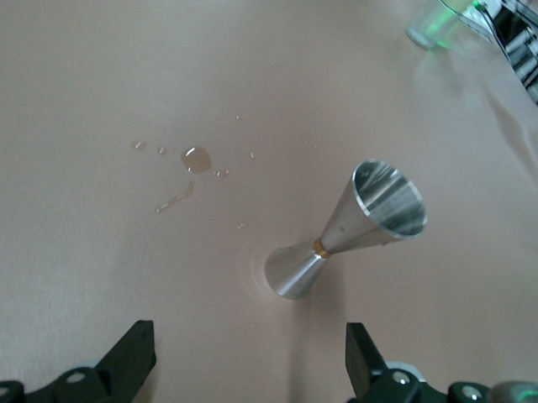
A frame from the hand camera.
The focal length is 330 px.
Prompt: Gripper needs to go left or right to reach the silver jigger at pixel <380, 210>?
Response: Right.

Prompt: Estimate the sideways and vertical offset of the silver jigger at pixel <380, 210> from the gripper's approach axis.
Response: Right 7.3 cm; up 5.7 cm.

